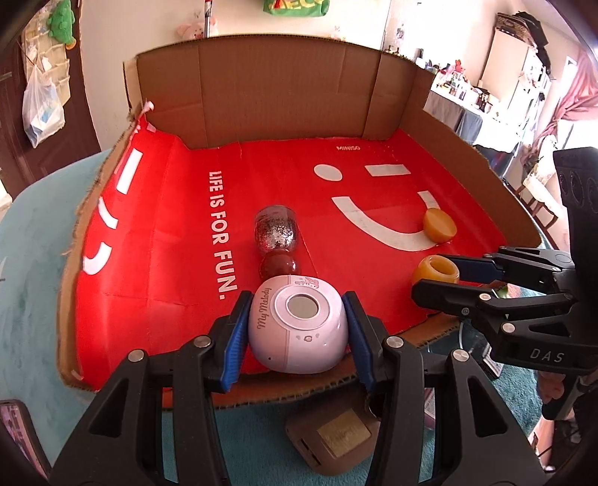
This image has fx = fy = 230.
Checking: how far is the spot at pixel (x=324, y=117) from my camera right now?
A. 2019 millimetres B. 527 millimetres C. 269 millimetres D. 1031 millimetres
C
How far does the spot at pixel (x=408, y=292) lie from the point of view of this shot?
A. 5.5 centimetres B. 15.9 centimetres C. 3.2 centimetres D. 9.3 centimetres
B
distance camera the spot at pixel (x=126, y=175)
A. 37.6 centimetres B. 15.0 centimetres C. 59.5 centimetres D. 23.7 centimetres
B
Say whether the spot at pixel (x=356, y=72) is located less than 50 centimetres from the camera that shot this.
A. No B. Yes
B
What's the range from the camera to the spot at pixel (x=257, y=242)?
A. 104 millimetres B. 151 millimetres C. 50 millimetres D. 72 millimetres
B
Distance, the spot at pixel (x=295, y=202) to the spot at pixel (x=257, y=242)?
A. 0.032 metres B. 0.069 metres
B
